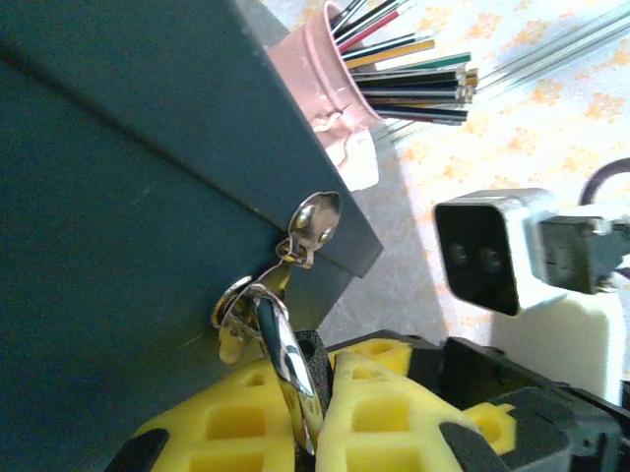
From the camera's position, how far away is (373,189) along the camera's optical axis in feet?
1.907

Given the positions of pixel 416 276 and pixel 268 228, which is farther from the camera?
pixel 416 276

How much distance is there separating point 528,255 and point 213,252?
10.0cm

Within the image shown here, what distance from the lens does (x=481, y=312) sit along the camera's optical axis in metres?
0.678

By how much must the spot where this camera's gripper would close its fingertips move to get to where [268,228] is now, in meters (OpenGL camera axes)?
(-0.012, 0.037, -0.006)

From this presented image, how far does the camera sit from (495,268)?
135mm

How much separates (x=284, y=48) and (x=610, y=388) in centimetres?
26.5

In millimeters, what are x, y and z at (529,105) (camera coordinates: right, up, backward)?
(399, 240, -700)

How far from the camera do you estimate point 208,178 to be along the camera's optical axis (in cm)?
7.5

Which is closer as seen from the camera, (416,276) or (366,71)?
(366,71)

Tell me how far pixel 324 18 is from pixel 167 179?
231mm

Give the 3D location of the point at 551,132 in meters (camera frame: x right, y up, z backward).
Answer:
(0.423, 0.184, -0.672)

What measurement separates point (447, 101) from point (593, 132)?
54.8cm

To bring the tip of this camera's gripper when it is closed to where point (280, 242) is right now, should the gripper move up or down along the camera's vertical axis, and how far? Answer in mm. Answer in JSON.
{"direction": "up", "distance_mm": 33}

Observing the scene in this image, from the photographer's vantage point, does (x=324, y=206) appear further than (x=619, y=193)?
No

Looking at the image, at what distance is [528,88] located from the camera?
70.6cm

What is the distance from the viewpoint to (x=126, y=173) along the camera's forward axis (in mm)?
64

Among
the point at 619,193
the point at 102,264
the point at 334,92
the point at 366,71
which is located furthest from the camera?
the point at 619,193

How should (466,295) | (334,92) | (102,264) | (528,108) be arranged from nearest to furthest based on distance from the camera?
(102,264)
(466,295)
(334,92)
(528,108)

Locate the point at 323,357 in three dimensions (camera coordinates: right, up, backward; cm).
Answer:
(0.3, -2.9, -9.3)

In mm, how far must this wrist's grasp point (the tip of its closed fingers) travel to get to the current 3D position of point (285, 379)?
24

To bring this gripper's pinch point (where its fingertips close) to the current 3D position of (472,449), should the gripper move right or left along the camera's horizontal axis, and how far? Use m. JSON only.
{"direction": "right", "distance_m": 0.023}

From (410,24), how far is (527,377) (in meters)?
0.599

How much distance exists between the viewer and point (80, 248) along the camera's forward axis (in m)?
0.065

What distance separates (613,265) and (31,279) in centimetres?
15.3

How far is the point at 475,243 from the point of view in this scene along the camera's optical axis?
0.463 feet

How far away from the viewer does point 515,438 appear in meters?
0.095
